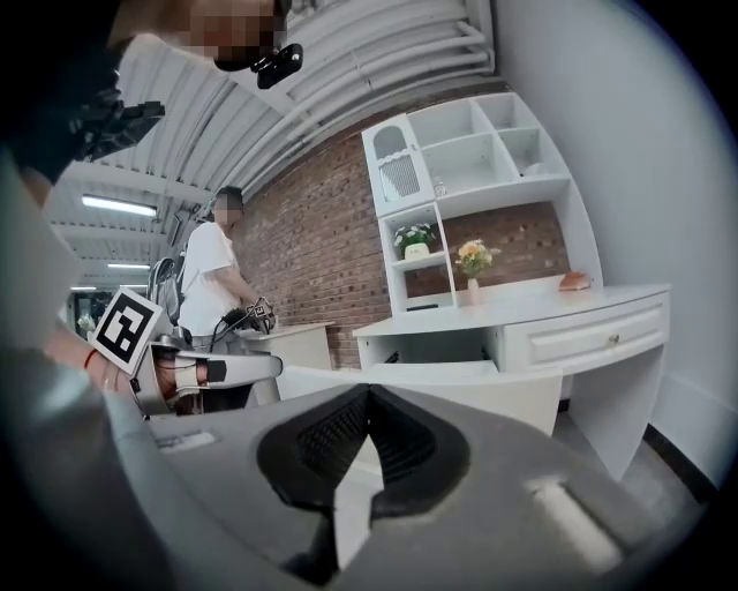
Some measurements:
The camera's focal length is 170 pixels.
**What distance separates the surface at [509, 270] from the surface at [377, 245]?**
Just about 847mm.

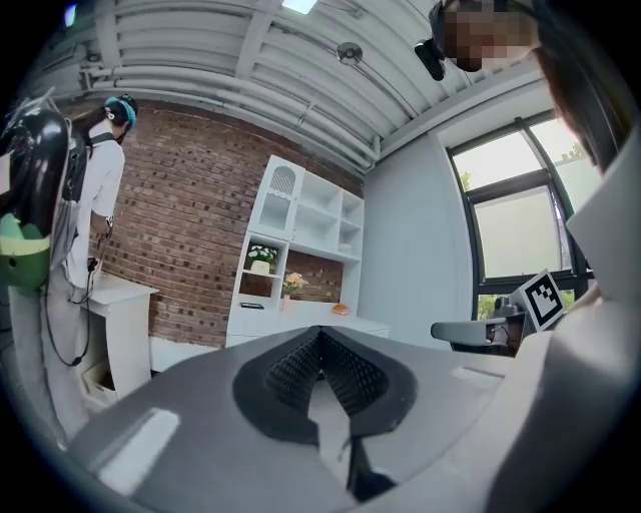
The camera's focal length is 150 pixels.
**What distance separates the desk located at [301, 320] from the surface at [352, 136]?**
Just about 1798mm.

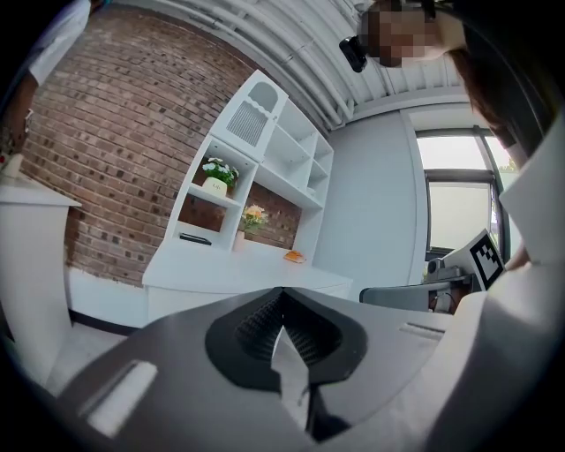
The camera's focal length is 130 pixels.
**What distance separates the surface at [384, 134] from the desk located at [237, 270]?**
Just about 1973mm.

